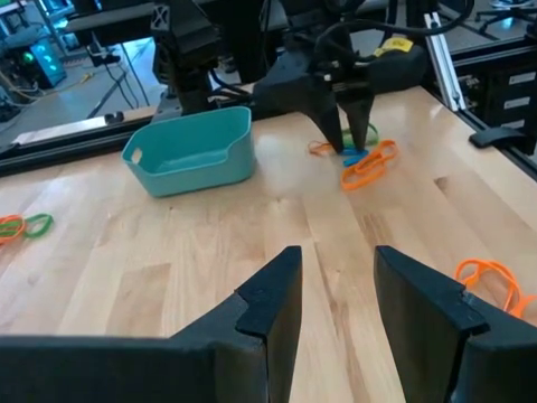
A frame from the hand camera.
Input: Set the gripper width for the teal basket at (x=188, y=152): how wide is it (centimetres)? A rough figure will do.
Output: 14 cm
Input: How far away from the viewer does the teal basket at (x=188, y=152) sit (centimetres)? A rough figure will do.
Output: 50 cm
